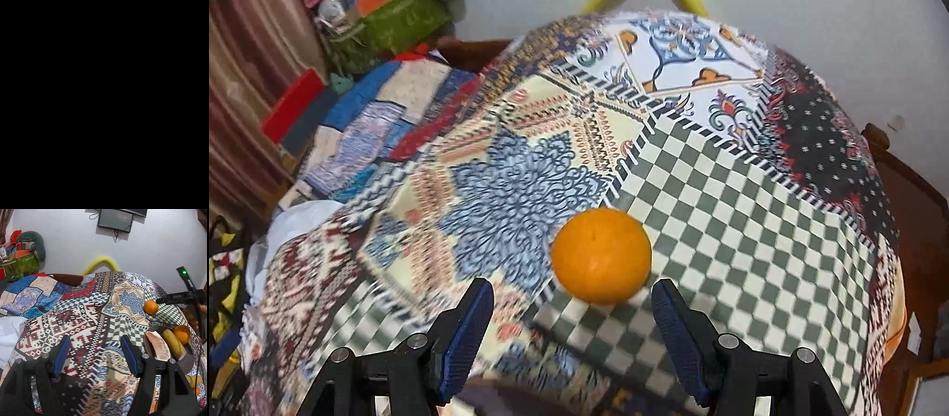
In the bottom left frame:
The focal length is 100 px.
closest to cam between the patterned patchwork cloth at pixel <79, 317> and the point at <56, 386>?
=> The point at <56, 386>
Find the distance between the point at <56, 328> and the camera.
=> 19.8 cm
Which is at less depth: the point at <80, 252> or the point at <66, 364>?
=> The point at <66, 364>
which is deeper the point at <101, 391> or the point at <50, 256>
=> The point at <50, 256>
